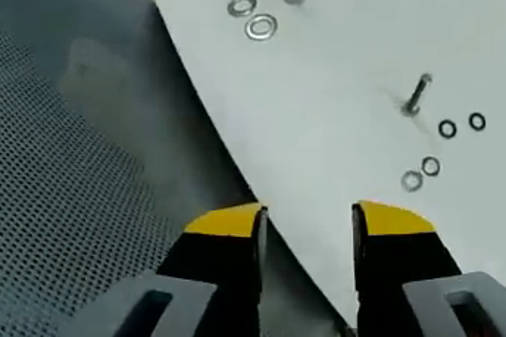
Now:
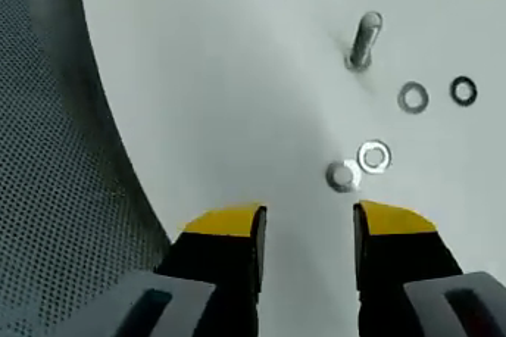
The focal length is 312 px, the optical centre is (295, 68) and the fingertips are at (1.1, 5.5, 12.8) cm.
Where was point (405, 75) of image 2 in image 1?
[441, 115]
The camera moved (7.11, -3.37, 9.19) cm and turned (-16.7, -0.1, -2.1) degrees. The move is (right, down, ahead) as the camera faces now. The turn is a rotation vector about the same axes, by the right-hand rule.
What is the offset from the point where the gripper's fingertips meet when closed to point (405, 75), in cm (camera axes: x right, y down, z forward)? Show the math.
Match in image 1: (441, 115)
Lens distortion: too large to triangulate
Depth ≈ 18.4 cm
Right of the camera ≈ 6.8 cm
Down from the camera ≈ 0.4 cm
From the fingertips = (right, down, depth) - fingertips = (6.8, 0.4, 18.4) - (1.1, 5.5, 12.8) = (5.7, -5.1, 5.6) cm
Is that point where the fingertips would close? no
